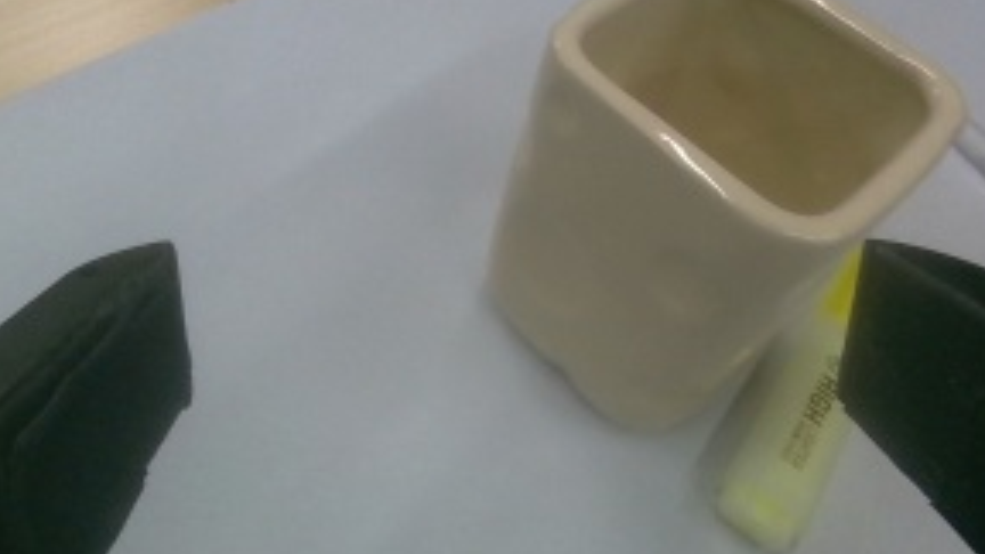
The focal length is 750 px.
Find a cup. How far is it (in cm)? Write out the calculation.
Location: (740, 124)
Opposite edges: (523, 336), (832, 2)
Apparent size = sqrt((832 - 523)^2 + (336 - 2)^2) = 455 px
Physical size ≈ 12.5 cm
Distance = focal length * physical size / apparent size = 750 * 12.5 / 455 = 20.6 cm
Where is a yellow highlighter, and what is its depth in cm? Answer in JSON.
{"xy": [781, 466], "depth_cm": 21.2}
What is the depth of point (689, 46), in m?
0.22
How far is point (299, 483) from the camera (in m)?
0.21
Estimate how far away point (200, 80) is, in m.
0.30
